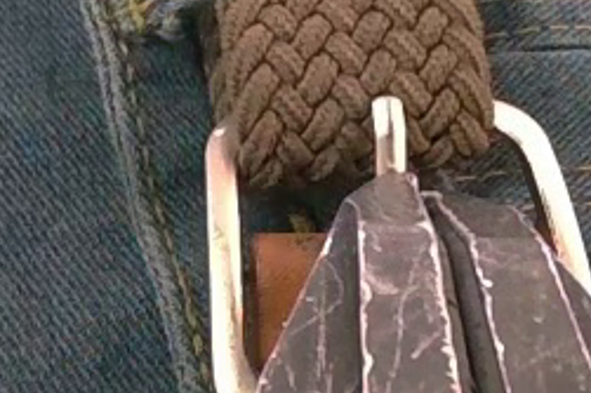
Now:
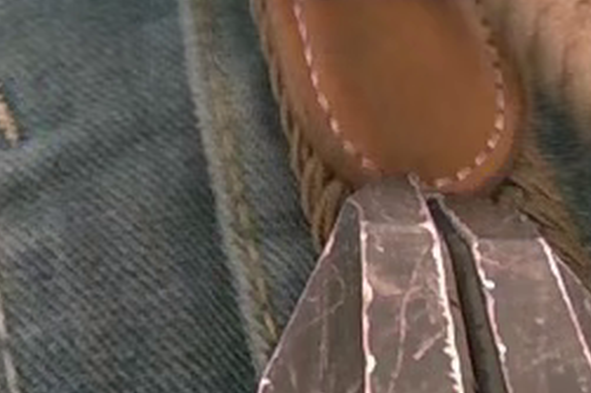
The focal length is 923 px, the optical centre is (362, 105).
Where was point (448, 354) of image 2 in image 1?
on the gripper
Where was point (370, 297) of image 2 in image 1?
on the gripper
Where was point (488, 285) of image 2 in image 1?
on the gripper
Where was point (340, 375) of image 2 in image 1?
on the gripper
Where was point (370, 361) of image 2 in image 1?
on the gripper
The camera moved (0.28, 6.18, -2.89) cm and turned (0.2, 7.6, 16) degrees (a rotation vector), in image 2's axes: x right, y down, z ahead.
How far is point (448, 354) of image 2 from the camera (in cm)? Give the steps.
In image 1: it moves with the camera, so can't triangulate
Depth: about 6.5 cm
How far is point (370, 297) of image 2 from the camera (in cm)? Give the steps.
In image 1: it moves with the camera, so can't triangulate
Depth: about 6.9 cm
